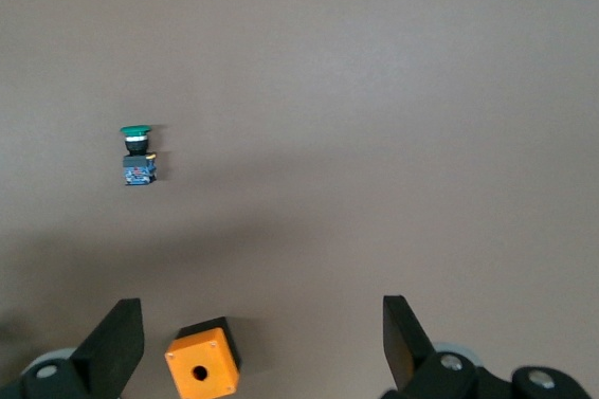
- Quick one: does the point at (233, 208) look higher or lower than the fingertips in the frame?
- The point at (233, 208) is higher in the frame.
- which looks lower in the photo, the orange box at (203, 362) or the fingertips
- In the photo, the orange box at (203, 362) appears lower than the fingertips.
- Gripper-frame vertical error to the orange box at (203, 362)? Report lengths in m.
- Shift 0.25 m down.
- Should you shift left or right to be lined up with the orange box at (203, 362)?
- Left, judging by the image.
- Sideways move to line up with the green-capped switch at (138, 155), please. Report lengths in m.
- My estimate is 0.19 m to the left.
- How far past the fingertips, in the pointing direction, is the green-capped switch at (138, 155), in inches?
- 15 in.
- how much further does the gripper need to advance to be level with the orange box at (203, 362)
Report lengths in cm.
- Around 34 cm to go.
